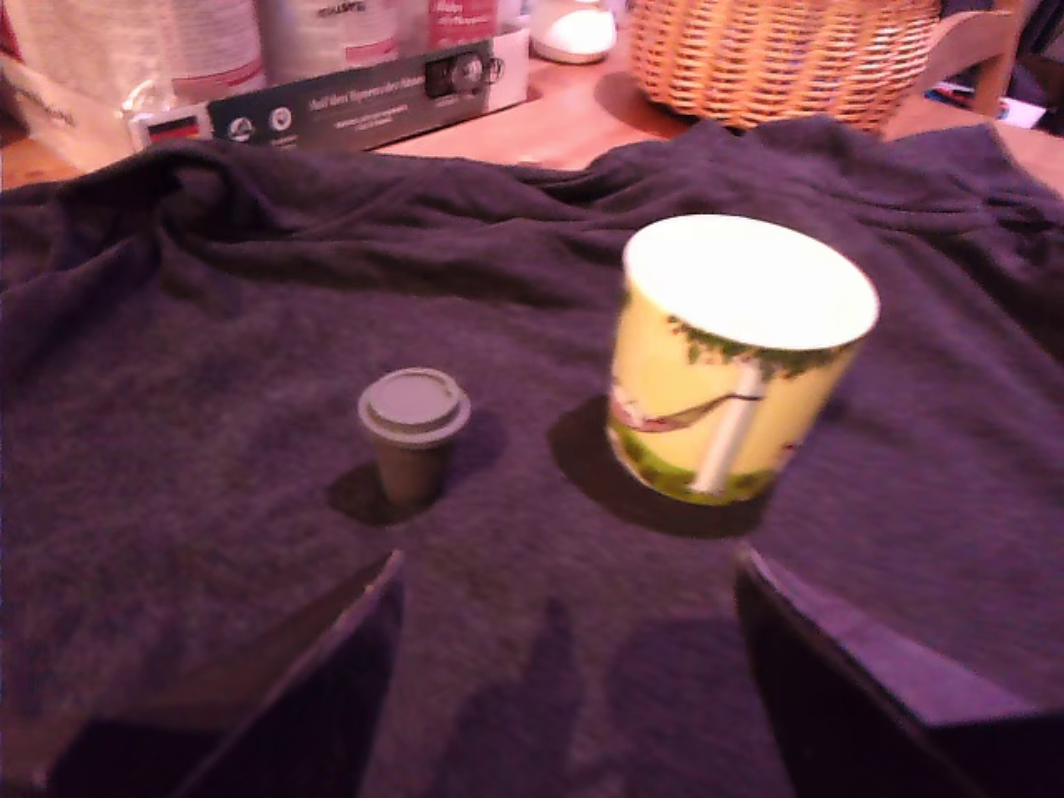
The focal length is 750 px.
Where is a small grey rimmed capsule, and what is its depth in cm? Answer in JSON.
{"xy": [416, 408], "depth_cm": 24.3}
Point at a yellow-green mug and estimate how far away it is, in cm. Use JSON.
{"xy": [743, 320], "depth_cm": 23.4}
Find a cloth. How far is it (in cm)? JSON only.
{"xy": [208, 298], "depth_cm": 34.3}
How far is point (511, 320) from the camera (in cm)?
35.5
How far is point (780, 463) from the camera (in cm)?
27.4
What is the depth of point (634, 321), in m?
0.249
